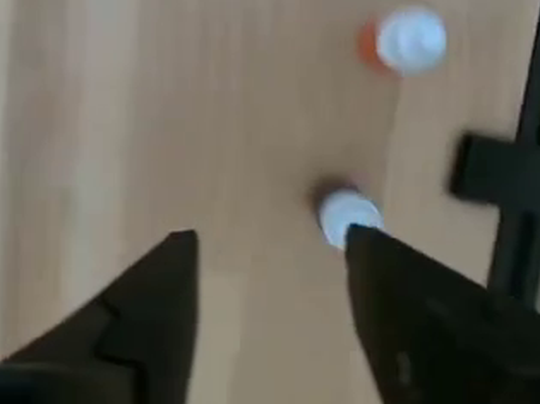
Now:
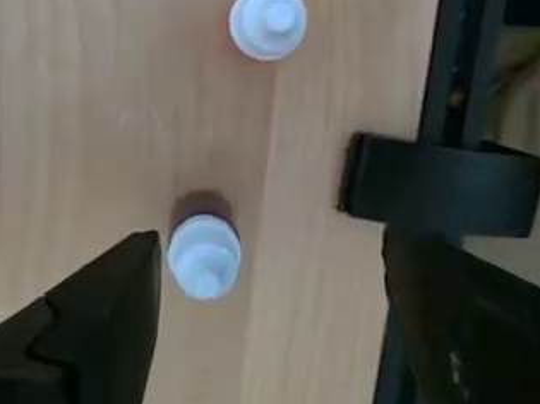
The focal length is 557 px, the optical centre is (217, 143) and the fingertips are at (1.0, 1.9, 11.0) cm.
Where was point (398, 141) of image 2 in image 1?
[500, 141]
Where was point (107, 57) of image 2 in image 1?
[263, 66]
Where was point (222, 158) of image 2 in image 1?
[353, 148]
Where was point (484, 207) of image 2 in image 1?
out of view
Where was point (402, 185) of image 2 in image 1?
[503, 176]
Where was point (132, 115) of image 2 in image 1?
[281, 112]
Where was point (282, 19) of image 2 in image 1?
[410, 41]
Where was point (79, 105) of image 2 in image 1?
[239, 104]
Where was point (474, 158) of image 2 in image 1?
out of view
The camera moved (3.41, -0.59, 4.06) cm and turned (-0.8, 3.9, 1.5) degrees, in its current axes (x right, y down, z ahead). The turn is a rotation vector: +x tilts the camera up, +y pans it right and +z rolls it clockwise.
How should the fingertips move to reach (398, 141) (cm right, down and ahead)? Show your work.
In image 1: (500, 141)
Lens distortion: small
Corrected for the turn = (500, 141) rotated by (0.8, -3.9, -1.5) degrees = (454, 127)
Shift in x = 454 - 398 = 56 px
Pixels from centre = 454 - 217 = 237 px
Depth = (focal length × move right - pixels from centre × move ahead) / shift = (557 × 3.41 - 237 × 4.06) / 56 = (1899.37 - 962.22) / 56 = 937.15 / 56 = 16.7 cm
Right of the camera = (x - centre x) × depth / focal length = (398 - 217) × 16.7 / 557 = 5.4 cm
Down from the camera = (y - centre y) × depth / focal length = (141 - 143) × 16.7 / 557 = -0.1 cm
From the fingertips = (right, down, depth) - fingertips = (5.4, -0.1, 16.7) - (1.0, 1.9, 11.0) = (4.4, -2.0, 5.7) cm
Would closing now pinch that exact spot? no
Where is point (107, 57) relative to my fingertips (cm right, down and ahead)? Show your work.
In image 1: (263, 66)
Lens distortion: small
Corrected for the turn = (263, 66) rotated by (0.8, -3.9, -1.5) degrees = (223, 58)
Shift in x = 223 - 107 = 116 px
Pixels from centre = 223 - 217 = 6 px
Depth = (focal length × move right - pixels from centre × move ahead) / shift = (557 × 3.41 - 6 × 4.06) / 116 = (1899.37 - 24.36) / 116 = 1875.01 / 116 = 16.2 cm
Right of the camera = (x - centre x) × depth / focal length = (107 - 217) × 16.2 / 557 = -3.2 cm
Down from the camera = (y - centre y) × depth / focal length = (57 - 143) × 16.2 / 557 = -2.5 cm
From the fingertips = (right, down, depth) - fingertips = (-3.2, -2.5, 16.2) - (1.0, 1.9, 11.0) = (-4.2, -4.4, 5.2) cm
Would closing now pinch that exact spot? no
